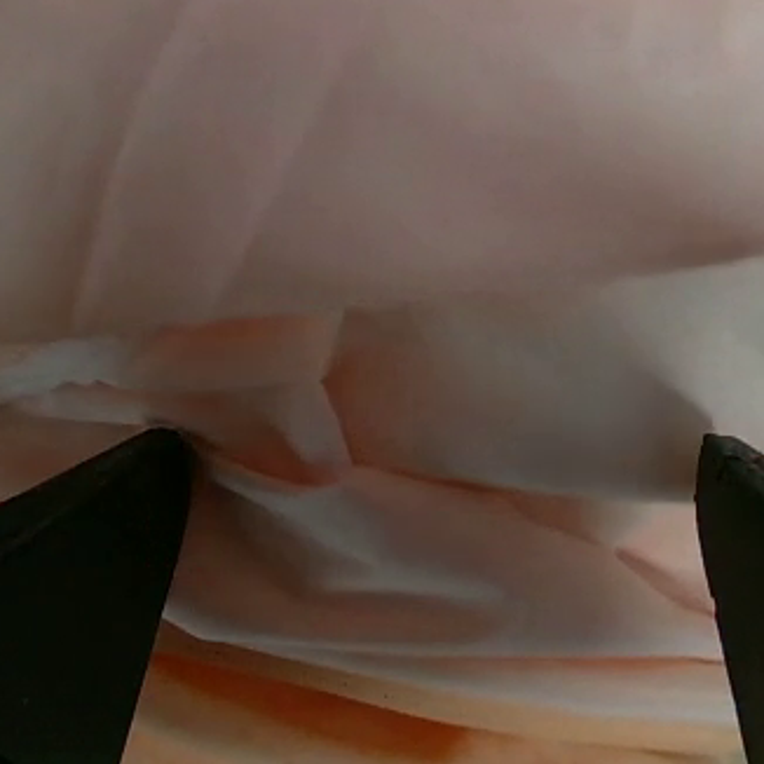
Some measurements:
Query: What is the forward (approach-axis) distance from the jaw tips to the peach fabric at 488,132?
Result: 2.8 centimeters
